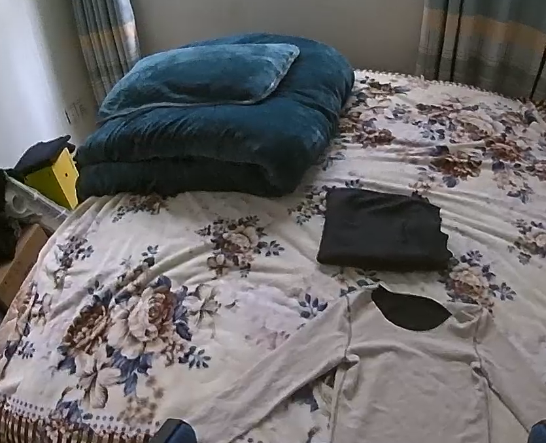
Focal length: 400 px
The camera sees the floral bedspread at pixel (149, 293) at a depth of 37.2 inches.
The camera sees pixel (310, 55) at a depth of 55.1 inches.
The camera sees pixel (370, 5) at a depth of 67.7 inches.
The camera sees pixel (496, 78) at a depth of 64.5 inches.
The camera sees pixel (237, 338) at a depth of 32.6 inches.
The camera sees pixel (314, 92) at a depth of 49.6 inches.
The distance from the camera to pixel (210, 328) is 33.6 inches.
